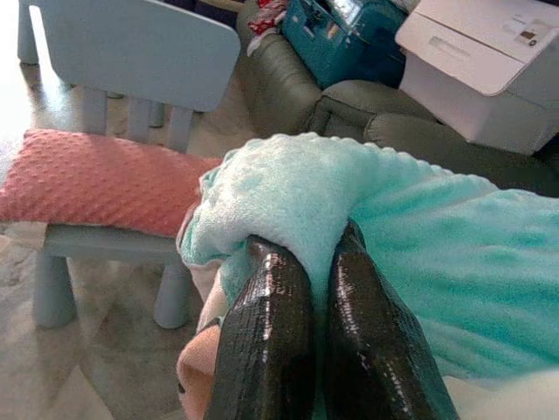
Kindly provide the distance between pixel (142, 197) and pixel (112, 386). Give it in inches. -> 17.7 in
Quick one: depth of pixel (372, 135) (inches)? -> 32.6 in
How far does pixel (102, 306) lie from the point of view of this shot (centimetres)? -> 91.1 cm
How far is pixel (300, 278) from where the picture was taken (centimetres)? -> 6.9 cm
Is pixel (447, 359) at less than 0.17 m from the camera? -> Yes
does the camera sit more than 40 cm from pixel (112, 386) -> Yes
